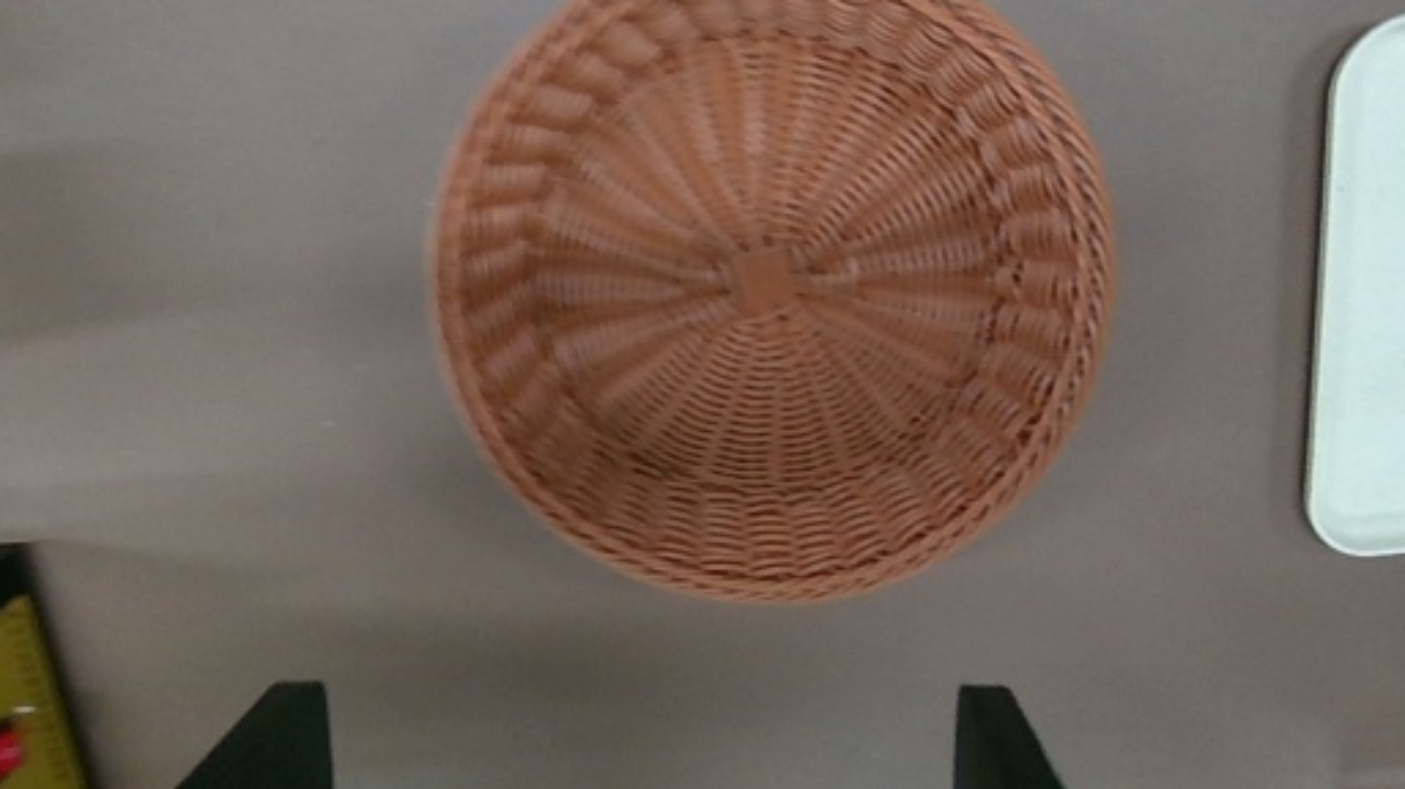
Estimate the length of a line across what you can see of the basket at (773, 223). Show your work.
True span ≈ 28.5 cm
Opposite edges: (436, 268), (1110, 268)
Apparent span = 1110 - 436 = 674 px
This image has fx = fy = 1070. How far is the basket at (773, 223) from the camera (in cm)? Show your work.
Depth = focal length * true span / apparent span = 1070 * 28.5 / 674 = 45.2 cm
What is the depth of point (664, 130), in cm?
47.8
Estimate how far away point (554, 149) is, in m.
0.473
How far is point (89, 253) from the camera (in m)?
0.506
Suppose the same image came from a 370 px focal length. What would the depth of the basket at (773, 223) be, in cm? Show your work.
Depth = focal length * true span / apparent span = 370 * 28.5 / 674 = 15.6 cm
